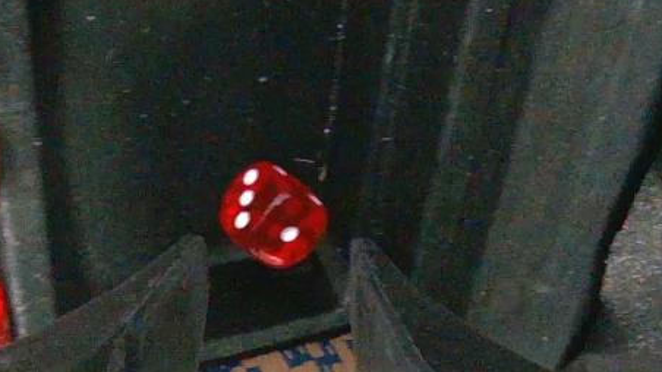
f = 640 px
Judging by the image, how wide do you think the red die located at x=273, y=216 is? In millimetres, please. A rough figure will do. 24 millimetres
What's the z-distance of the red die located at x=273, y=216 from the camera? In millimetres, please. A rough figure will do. 144 millimetres
